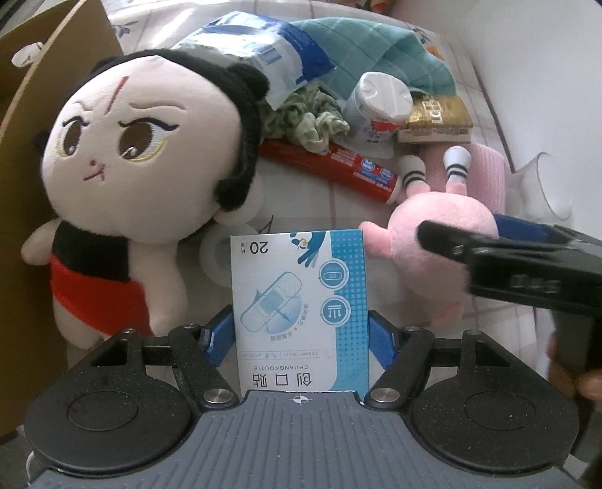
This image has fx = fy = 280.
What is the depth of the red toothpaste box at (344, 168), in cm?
22.0
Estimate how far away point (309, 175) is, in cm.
22.5
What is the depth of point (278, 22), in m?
0.186
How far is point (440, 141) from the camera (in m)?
0.224
